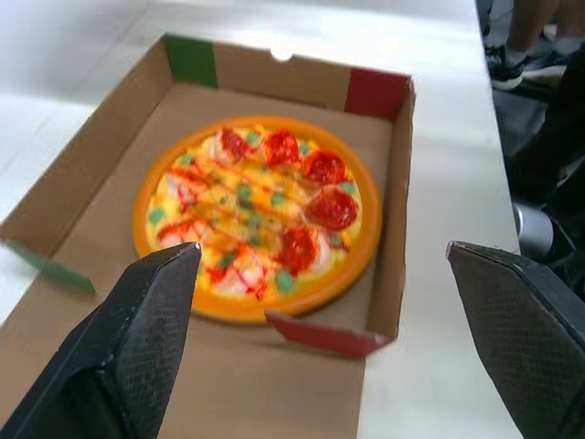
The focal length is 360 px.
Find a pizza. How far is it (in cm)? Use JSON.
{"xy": [267, 198], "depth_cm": 25.2}
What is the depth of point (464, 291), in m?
0.09
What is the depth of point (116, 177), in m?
0.28
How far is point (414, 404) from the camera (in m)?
0.20
